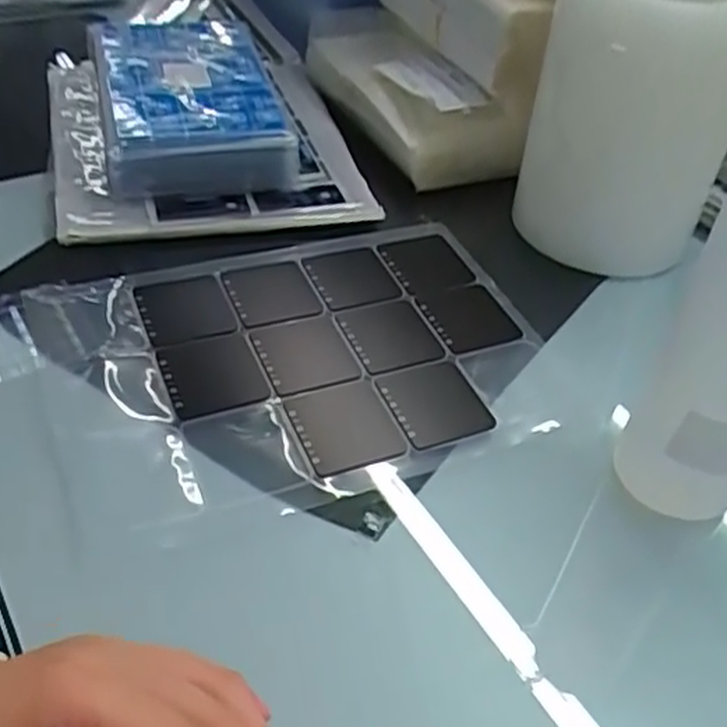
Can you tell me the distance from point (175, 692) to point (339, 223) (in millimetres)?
344

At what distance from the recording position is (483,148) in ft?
1.923

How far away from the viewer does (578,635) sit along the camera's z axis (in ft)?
1.642

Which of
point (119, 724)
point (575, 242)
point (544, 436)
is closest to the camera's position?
point (119, 724)

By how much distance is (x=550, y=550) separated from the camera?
462mm

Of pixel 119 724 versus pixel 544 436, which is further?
pixel 544 436

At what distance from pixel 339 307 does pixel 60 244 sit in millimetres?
183

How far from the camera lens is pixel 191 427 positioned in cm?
39.6

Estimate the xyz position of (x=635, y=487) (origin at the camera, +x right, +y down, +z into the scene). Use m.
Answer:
(0.134, 0.061, 0.376)

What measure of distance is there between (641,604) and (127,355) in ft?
1.115

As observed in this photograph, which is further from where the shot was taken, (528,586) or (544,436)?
(528,586)

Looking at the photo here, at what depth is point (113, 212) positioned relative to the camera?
52.4 centimetres

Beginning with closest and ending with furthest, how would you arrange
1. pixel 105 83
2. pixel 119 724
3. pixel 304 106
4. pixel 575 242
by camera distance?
pixel 119 724
pixel 575 242
pixel 105 83
pixel 304 106

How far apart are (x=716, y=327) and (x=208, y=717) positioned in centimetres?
24.9

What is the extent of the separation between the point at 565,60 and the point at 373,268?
0.536 ft

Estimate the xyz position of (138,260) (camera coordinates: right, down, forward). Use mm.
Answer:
(-138, -63, 490)

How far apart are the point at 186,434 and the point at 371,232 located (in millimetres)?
202

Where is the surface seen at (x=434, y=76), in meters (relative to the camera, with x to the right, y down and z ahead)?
(0.050, -0.200, 0.559)

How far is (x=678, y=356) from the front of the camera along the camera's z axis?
1.106 ft

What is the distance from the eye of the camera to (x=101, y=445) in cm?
38.2

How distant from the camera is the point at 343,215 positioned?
530mm

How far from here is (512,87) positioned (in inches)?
21.75

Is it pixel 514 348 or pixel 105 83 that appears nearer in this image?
pixel 514 348
